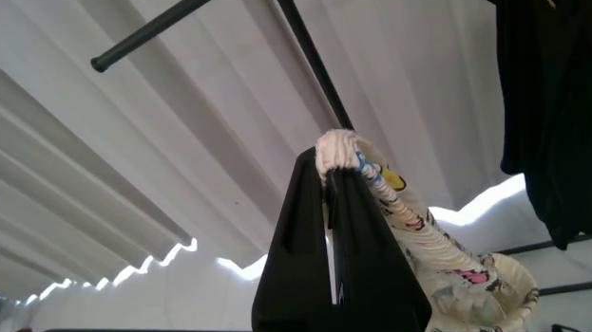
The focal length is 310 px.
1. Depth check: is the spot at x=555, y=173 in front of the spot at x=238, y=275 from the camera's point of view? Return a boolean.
true
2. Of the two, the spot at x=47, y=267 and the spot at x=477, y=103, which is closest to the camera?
spot at x=477, y=103
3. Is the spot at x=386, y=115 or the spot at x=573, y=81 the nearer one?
spot at x=573, y=81
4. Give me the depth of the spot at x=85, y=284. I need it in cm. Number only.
196.6
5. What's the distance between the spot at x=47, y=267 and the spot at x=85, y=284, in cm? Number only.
26.9
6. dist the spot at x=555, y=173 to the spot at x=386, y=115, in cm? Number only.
54.5
